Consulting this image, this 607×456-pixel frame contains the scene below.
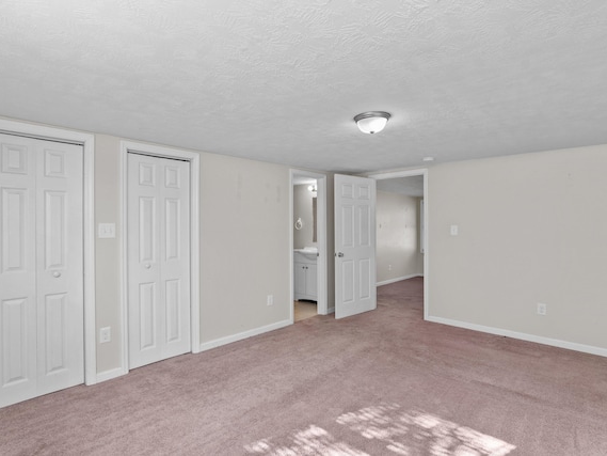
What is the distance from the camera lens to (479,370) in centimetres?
327

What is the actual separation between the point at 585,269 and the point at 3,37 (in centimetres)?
491

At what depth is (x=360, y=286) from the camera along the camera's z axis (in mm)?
5288

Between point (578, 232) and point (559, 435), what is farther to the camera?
point (578, 232)

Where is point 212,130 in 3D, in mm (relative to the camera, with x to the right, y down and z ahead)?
(-761, -812, 3000)

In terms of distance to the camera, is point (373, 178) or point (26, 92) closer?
point (26, 92)

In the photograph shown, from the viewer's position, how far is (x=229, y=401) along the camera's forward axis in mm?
2708

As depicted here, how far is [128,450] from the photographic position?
212cm

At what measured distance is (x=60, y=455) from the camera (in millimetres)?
2076

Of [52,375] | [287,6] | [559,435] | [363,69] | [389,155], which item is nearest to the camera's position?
[287,6]

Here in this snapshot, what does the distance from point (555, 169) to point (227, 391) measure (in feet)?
13.1

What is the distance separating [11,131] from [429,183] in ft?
14.7

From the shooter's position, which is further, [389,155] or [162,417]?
[389,155]

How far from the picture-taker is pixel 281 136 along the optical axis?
125 inches

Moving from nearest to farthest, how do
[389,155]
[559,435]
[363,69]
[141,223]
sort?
[363,69] → [559,435] → [141,223] → [389,155]

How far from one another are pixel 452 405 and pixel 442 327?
210 cm

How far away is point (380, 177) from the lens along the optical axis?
213 inches

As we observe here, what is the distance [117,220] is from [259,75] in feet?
6.77

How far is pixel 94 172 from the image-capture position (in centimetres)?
304

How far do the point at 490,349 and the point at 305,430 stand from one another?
2.45 m

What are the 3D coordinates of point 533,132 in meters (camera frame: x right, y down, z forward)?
(2.01, -0.83, 3.15)

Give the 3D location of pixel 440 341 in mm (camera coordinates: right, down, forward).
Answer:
(1543, 1281, 4075)

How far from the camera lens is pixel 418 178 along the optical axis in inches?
254
